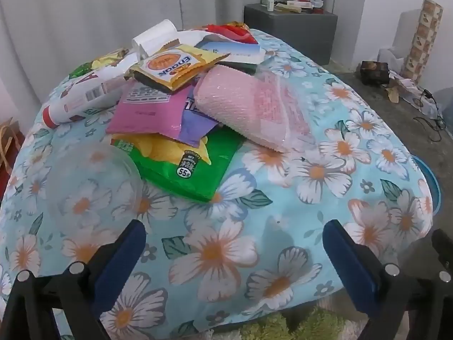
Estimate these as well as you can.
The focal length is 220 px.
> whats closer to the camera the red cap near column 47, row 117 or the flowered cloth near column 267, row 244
flowered cloth
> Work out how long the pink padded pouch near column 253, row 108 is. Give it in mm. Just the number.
123
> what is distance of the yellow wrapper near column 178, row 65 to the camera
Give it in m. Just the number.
0.227
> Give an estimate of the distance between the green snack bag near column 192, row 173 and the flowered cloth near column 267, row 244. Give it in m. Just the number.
0.080
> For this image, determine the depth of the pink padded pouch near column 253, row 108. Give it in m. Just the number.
0.188
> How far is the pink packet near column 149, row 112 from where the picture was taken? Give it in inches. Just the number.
7.9
